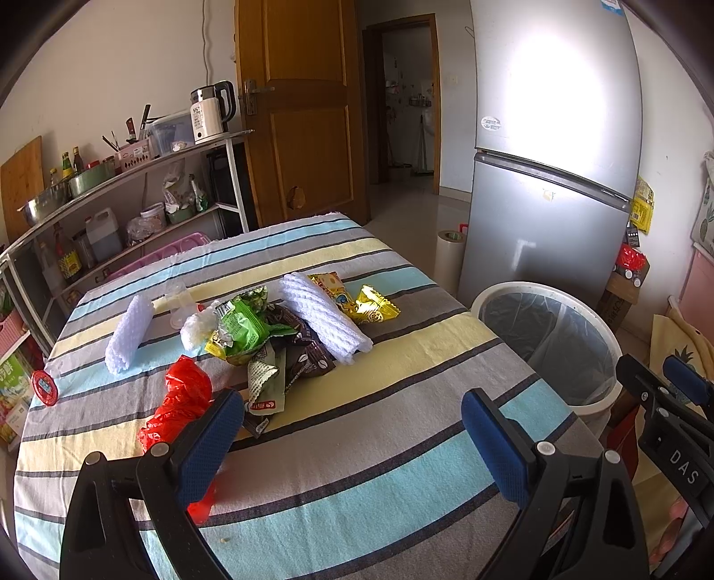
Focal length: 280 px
In this image, the depth of point (242, 240) is roughly 0.45 meters.
In this image, the depth of point (396, 82) is roughly 2.53 meters.
In this image, the depth of point (206, 225) is roughly 1.22 meters.
In this image, the depth of point (311, 445) is roughly 0.17 meters.
In this image, the depth of point (368, 104) is roughly 2.31 meters.
In this image, the depth of point (146, 241) is roughly 0.95 meters.
From the lens, point (429, 256) is about 1.43 meters away.
The estimated distance from point (368, 104) to point (146, 241) is 2.57 meters.
